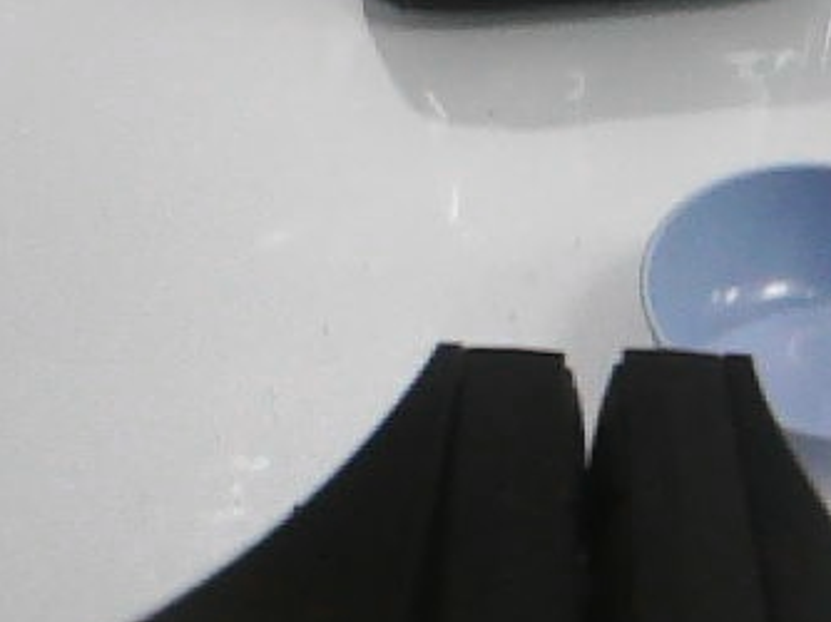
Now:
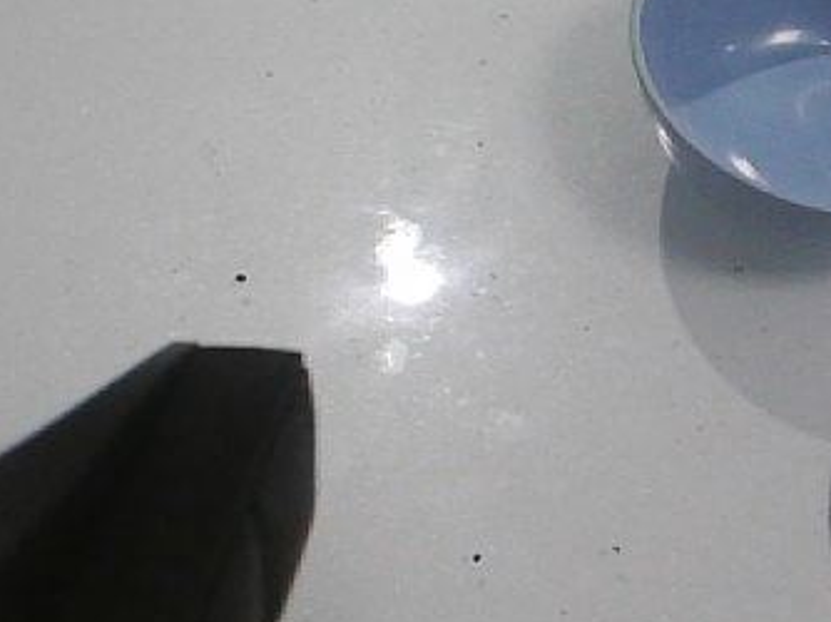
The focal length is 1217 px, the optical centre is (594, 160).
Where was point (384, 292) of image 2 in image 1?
hidden
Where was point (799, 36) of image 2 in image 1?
[788, 290]
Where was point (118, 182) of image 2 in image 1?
[189, 427]
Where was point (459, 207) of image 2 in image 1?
hidden
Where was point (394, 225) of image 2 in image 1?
hidden
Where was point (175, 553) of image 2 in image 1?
on the gripper
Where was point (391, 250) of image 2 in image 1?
hidden
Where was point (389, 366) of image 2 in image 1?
hidden
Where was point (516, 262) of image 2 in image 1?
hidden
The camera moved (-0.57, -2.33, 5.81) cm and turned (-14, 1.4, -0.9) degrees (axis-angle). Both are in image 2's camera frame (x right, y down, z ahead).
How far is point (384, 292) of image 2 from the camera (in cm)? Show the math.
Match in image 1: hidden, so can't triangulate
Depth ≈ 37.8 cm
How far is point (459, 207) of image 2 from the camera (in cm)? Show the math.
Match in image 1: hidden, so can't triangulate
Depth ≈ 39.7 cm
